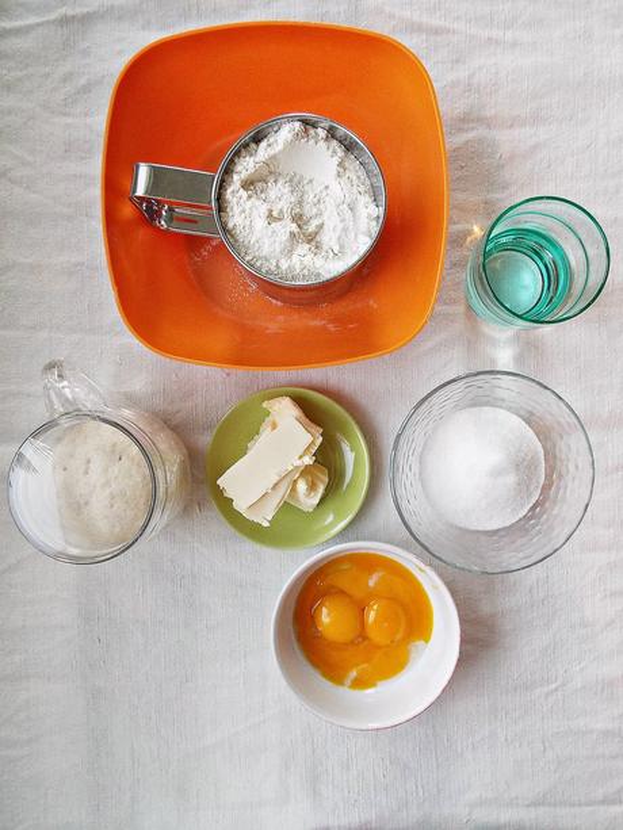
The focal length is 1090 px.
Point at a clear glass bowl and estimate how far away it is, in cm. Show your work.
Position in the image: (553, 493)
Edges: (415, 539), (574, 415)
Apparent size = √((574 - 415)² + (539 - 415)²) = 202 px
Real size ≈ 13.8 cm
Distance from the camera = focal length × real size / apparent size = 1090 × 13.8 / 202 = 74.5 cm
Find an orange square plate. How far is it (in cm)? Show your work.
Position in the image: (198, 134)
Edges: (247, 367), (295, 23)
Apparent size = √((295 - 247)² + (367 - 23)²) = 347 px
Real size ≈ 23.3 cm
Distance from the camera = focal length × real size / apparent size = 1090 × 23.3 / 347 = 73.2 cm
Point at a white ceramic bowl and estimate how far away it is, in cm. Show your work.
Position in the image: (389, 691)
Edges: (275, 656), (458, 650)
Apparent size = √((458 - 275)² + (656 - 650)²) = 183 px
Real size ≈ 12.6 cm
Distance from the camera = focal length × real size / apparent size = 1090 × 12.6 / 183 = 75.0 cm
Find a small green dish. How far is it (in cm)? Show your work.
Position in the image: (329, 455)
Edges: (218, 424), (360, 505)
Apparent size = √((360 - 218)² + (505 - 424)²) = 163 px
Real size ≈ 11.4 cm
Distance from the camera = focal length × real size / apparent size = 1090 × 11.4 / 163 = 76.2 cm
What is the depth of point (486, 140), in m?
0.763
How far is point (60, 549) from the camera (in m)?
0.710
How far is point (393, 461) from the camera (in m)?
0.739
